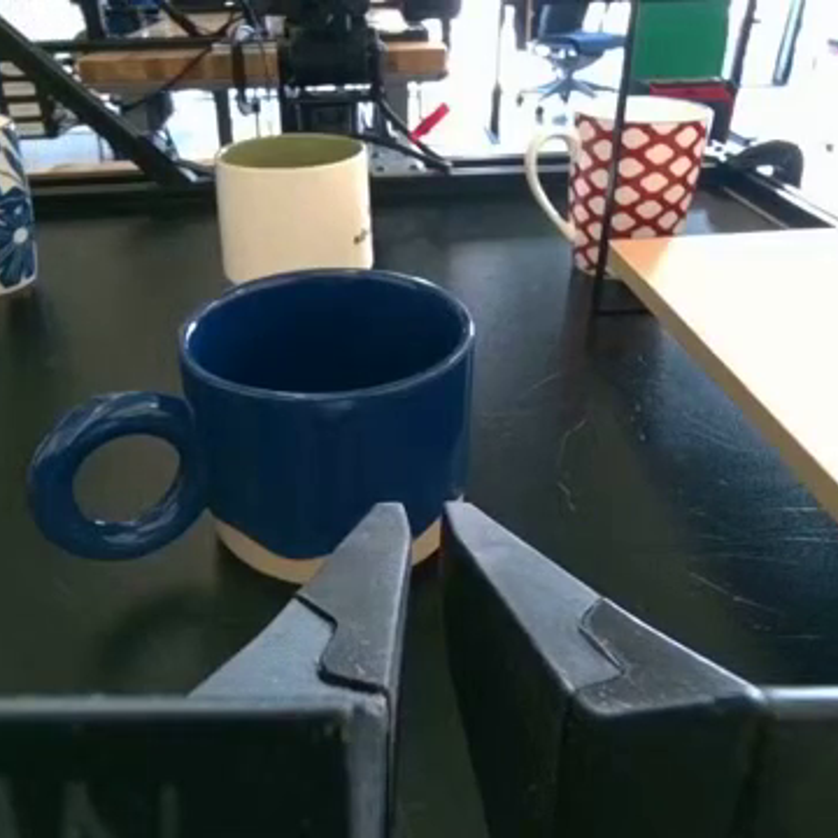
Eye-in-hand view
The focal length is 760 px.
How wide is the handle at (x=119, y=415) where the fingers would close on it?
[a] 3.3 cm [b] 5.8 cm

b

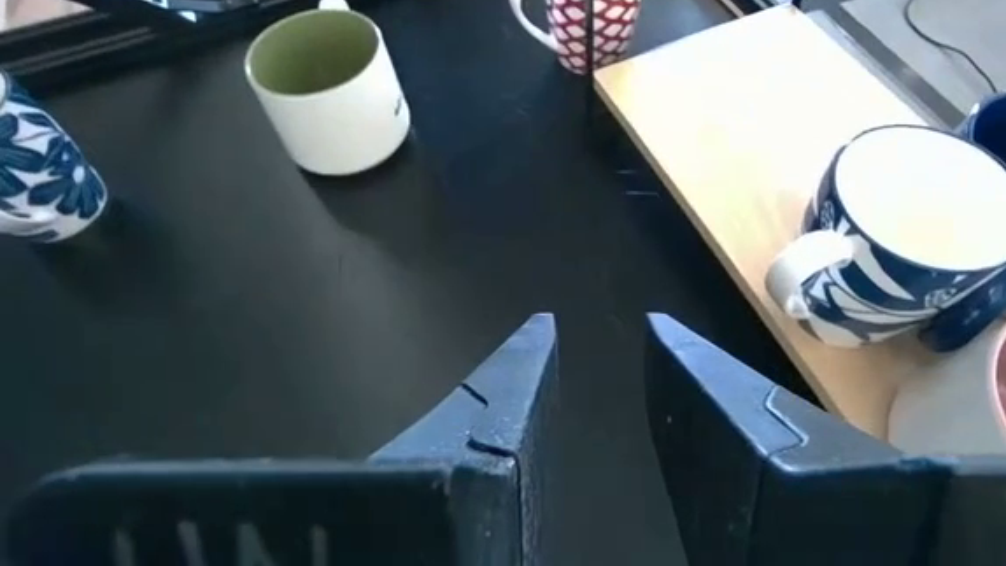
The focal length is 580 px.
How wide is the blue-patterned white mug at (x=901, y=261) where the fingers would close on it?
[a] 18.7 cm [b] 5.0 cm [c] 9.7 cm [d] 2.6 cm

c

